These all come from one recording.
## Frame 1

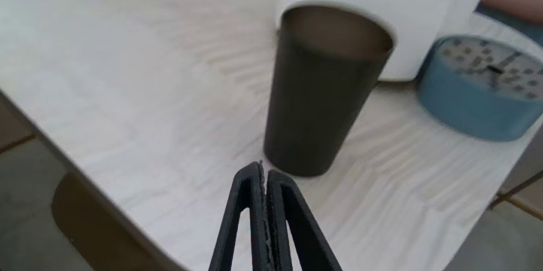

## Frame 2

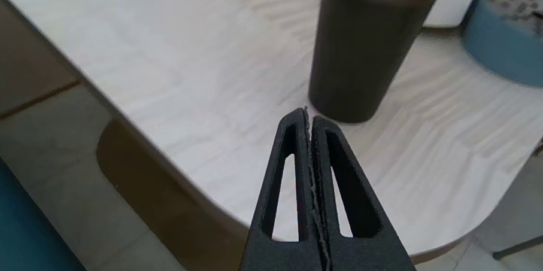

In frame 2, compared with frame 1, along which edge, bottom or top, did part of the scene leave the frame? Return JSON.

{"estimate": "top"}

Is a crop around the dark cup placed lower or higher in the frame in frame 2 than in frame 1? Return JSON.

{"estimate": "higher"}

